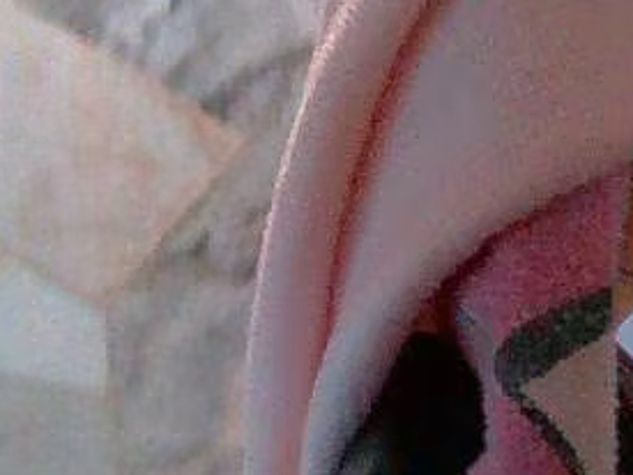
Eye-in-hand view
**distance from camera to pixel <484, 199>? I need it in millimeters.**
Roughly 65 mm from the viewpoint.

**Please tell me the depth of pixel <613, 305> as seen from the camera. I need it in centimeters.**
About 6.2 cm from the camera.

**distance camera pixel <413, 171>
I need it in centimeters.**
7.2 cm, roughly.

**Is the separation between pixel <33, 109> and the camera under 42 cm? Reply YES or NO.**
NO

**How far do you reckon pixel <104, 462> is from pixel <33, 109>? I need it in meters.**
Close to 0.322 m.

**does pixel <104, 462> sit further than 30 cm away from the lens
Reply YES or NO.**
YES

